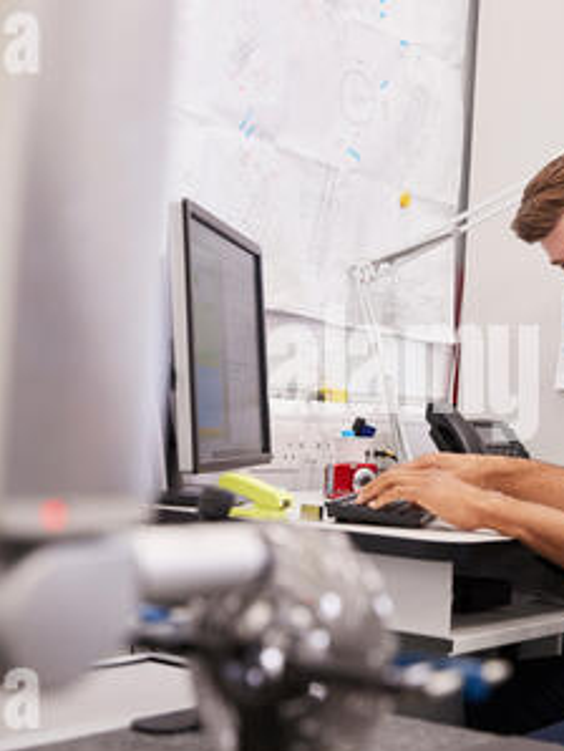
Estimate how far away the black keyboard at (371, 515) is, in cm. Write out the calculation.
Edge pixels: (326, 510), (433, 518)
True span across the view: about 15.5 cm
Span in the image = sqrt((433 - 326)^2 + (518 - 510)^2) = 107 px
Focal length: about 1040 px
Distance from the camera = focal length * true span / span in the image = 1040 * 15.5 / 107 = 150.7 cm
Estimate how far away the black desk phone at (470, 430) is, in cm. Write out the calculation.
Edge pixels: (428, 433), (520, 439)
True span across the view: about 18.5 cm
Span in the image = sqrt((520 - 428)^2 + (439 - 433)^2) = 92 px
Distance from the camera = focal length * true span / span in the image = 1040 * 18.5 / 92 = 209.1 cm
